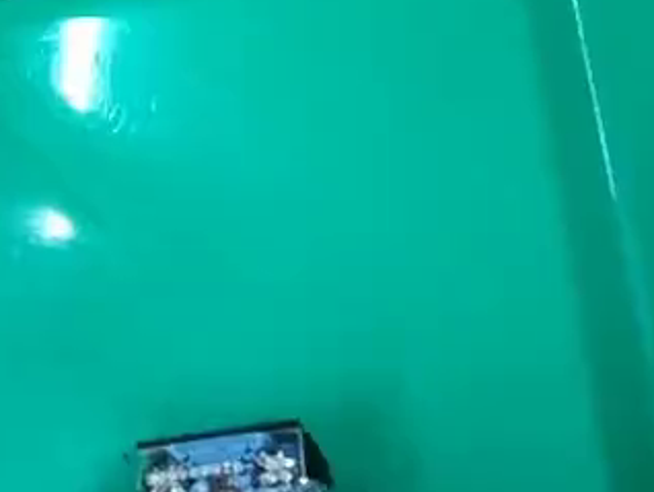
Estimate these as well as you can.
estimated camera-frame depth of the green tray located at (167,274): 192 mm
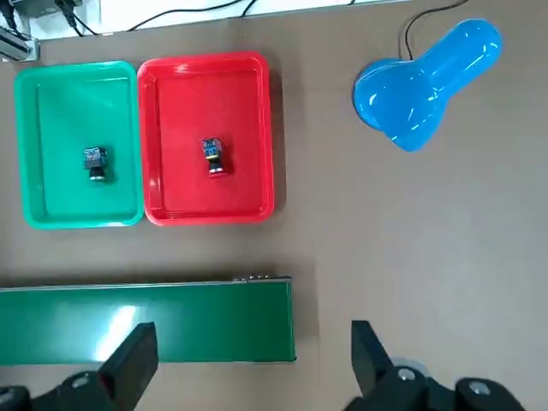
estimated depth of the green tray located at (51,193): 711 mm
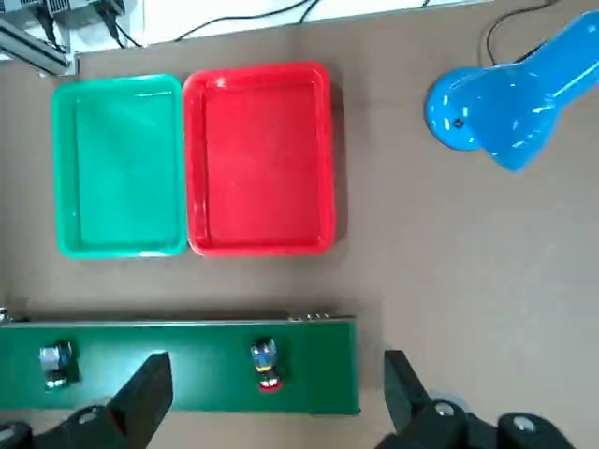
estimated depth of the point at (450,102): 356 mm
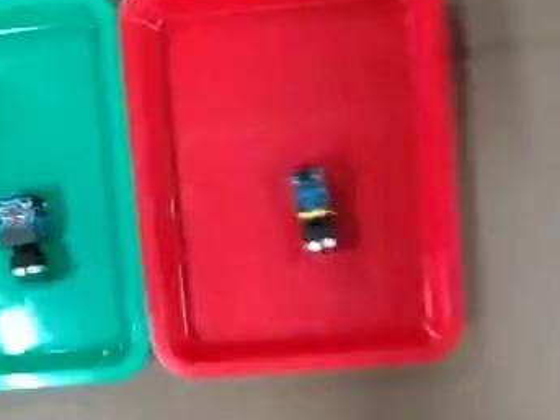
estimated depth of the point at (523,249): 533 mm
